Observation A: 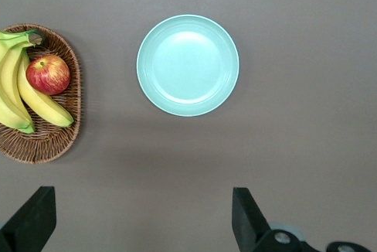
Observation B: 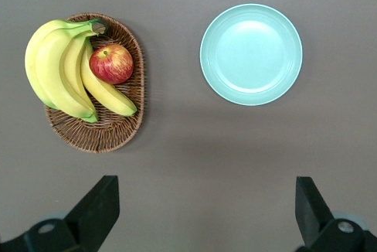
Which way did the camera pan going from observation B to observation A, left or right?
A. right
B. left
A

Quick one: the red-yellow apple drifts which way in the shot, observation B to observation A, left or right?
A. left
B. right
A

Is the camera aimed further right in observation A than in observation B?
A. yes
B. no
A

